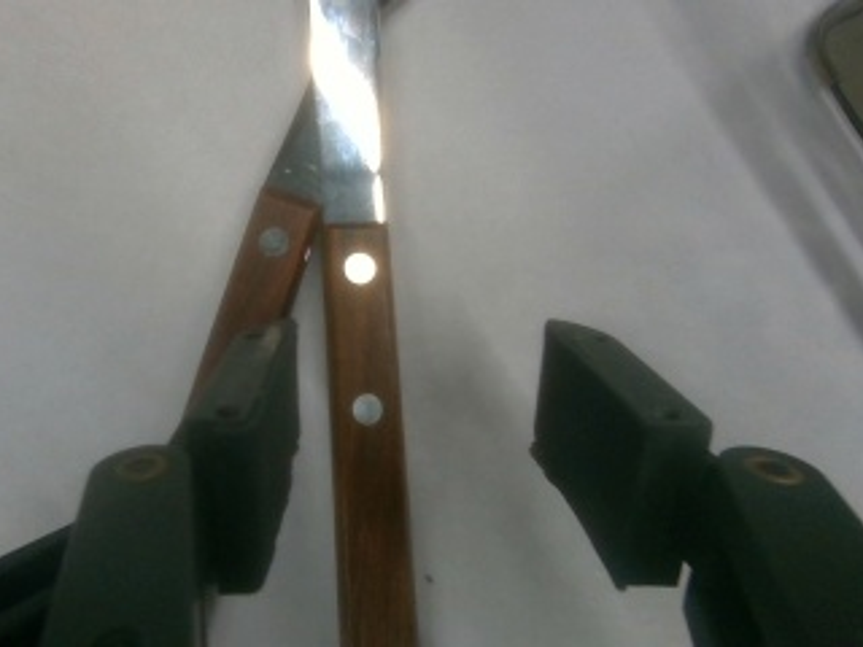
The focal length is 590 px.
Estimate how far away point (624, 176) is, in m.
0.13
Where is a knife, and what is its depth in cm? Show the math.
Pixel: (368, 456)
Edge pixels: (328, 325), (395, 321)
Apparent span = sqrt((395 - 328)^2 + (325 - 321)^2) = 67 px
Real span: about 1.3 cm
Distance = focal length * real span / apparent span = 590 * 1.3 / 67 = 11.4 cm
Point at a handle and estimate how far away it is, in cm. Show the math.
Pixel: (373, 518)
Edge pixels: (331, 438), (401, 434)
Apparent span = sqrt((401 - 331)^2 + (438 - 434)^2) = 70 px
Real span: about 1.4 cm
Distance = focal length * real span / apparent span = 590 * 1.4 / 70 = 11.8 cm
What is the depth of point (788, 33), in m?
0.13
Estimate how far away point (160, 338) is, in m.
0.13
